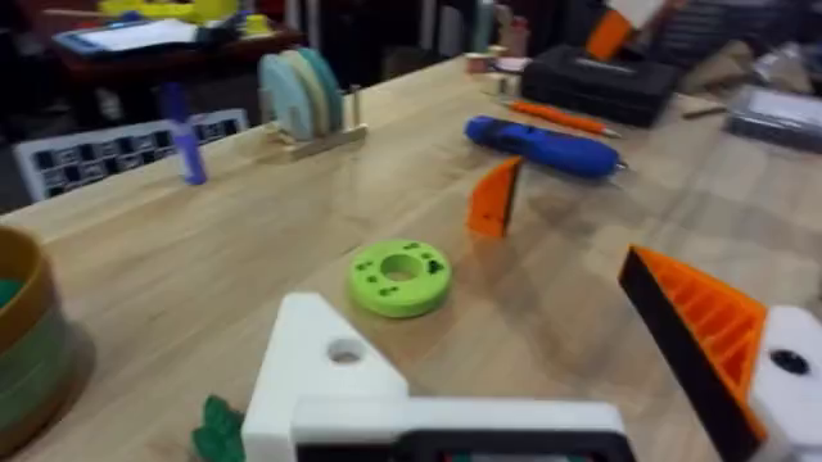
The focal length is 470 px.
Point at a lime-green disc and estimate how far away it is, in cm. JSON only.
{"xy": [401, 268], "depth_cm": 43.1}
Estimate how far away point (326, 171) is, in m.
0.593
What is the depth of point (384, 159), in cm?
62.3
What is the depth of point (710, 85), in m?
1.021
